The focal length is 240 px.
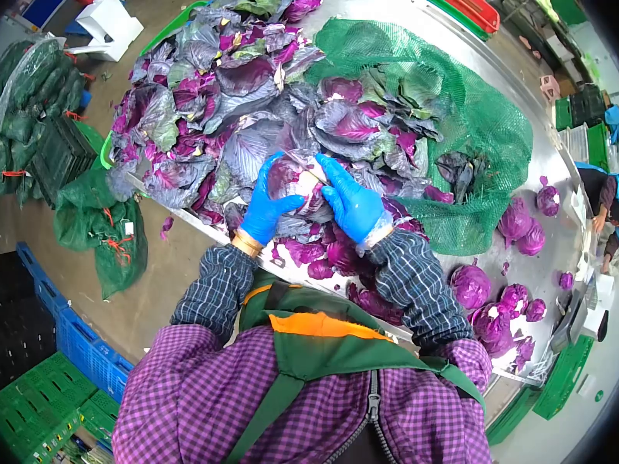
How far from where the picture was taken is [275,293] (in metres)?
0.45

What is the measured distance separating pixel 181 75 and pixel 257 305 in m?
0.58

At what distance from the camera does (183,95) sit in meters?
0.44

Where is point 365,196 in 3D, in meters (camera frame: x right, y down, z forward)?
(0.081, -0.051, 0.334)

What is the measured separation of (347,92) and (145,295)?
1608 millimetres

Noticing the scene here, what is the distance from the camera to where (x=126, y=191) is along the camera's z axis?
2.038 ft

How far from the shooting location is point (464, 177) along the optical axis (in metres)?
0.51

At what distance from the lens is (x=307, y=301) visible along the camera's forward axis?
0.40m

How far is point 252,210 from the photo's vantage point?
393 mm

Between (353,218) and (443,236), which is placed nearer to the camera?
(353,218)

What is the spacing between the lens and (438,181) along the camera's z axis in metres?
0.56

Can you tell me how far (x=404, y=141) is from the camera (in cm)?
49.3

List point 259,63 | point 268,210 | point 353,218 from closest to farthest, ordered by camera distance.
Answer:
point 353,218, point 268,210, point 259,63

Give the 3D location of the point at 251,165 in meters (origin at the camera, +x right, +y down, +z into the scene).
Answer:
(-0.132, -0.153, 0.520)

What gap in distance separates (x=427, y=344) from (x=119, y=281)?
4.762 ft

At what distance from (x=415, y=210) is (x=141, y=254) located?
1443mm

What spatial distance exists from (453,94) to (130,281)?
1659mm

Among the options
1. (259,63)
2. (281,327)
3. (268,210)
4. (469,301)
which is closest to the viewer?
(281,327)

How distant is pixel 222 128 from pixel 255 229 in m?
0.25

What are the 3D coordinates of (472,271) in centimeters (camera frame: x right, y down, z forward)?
(41.6, 10.2, 49.5)

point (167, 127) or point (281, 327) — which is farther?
point (167, 127)

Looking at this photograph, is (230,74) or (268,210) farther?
(230,74)

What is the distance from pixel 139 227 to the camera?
115.6cm
